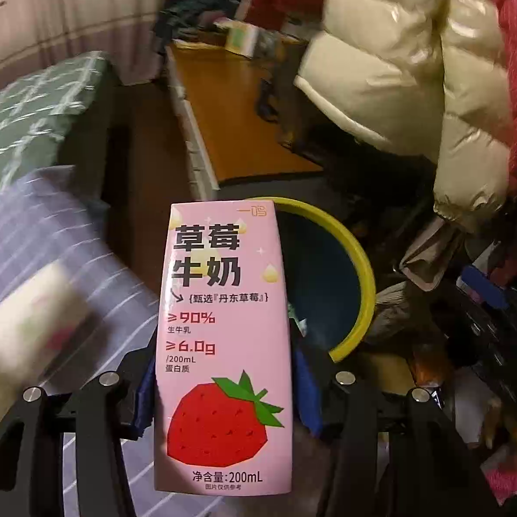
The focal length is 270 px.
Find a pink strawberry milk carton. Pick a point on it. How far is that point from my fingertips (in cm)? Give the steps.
Where the fingertips would meet: at (222, 332), depth ≈ 13.1 cm
Pink strawberry milk carton: at (223, 346), depth ≈ 9.1 cm
Forward = object depth − fingertip depth = 9.1 − 13.1 = -4.0 cm
Right of the fingertips ≈ 0.1 cm
Down from the fingertips ≈ -0.5 cm
Distance = √(forward² + right² + down²) = √((-4.0)² + 0.1² + (-0.5)²) = 4.0 cm
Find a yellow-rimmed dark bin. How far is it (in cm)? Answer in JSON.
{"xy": [351, 281], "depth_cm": 33.2}
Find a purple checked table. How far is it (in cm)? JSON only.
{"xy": [8, 281], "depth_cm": 22.6}
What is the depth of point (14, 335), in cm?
15.0
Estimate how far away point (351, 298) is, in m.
0.325
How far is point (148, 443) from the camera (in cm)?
16.6
